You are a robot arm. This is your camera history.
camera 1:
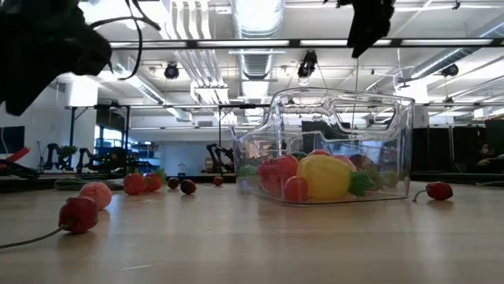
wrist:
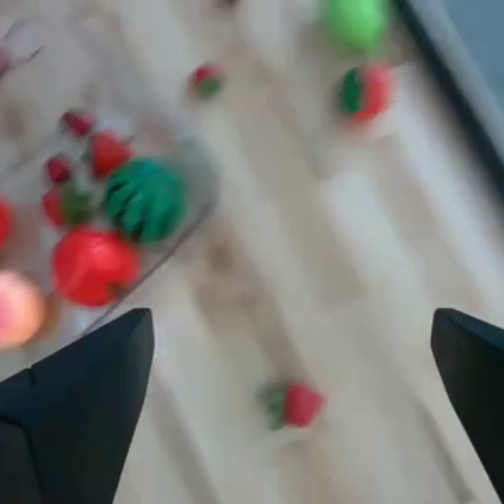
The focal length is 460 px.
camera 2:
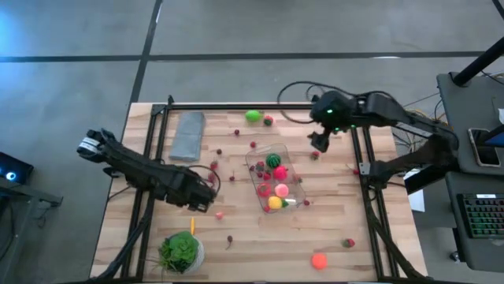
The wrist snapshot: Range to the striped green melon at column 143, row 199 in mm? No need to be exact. 309
